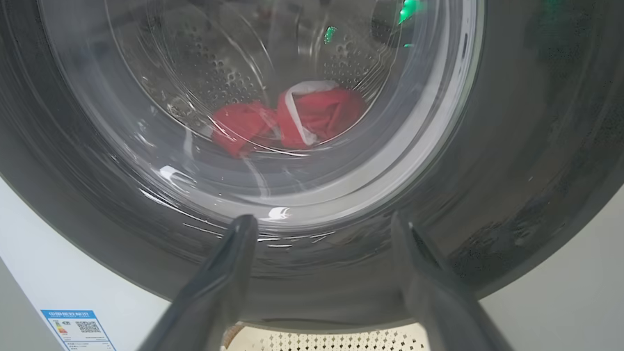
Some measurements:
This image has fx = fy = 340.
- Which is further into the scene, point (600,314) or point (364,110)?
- point (600,314)
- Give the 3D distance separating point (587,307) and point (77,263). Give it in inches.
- 34.5 inches
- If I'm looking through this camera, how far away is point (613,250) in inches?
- 30.6 inches
